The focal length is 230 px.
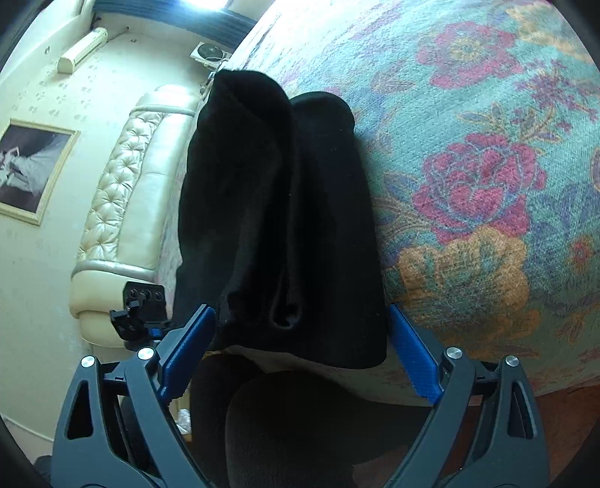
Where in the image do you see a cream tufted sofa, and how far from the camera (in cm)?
(124, 210), 106.7 cm

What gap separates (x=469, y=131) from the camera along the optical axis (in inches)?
3.23

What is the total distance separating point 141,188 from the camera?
45.11 inches

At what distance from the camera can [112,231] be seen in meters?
0.999

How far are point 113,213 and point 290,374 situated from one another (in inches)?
55.25

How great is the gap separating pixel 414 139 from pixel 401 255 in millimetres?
66

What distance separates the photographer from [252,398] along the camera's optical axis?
197mm

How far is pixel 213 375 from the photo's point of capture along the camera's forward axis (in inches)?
10.14

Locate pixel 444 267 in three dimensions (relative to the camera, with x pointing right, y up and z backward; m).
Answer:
(0.064, -0.011, -0.088)

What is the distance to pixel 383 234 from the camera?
11.8cm

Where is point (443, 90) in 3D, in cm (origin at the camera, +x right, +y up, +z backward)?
(8.4, 8.9, -9.3)

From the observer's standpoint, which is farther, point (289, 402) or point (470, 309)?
point (289, 402)

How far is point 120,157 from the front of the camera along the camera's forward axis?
1.139 m

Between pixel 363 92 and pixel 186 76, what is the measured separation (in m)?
2.671

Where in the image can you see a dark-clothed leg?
(285,432)

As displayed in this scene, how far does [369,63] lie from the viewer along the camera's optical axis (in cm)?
14.4

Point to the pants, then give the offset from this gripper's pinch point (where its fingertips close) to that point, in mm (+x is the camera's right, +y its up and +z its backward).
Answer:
(337,231), offset (16, 42, 24)

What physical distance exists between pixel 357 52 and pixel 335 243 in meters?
0.194

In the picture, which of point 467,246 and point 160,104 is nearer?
point 467,246

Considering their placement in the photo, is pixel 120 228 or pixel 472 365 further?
pixel 120 228
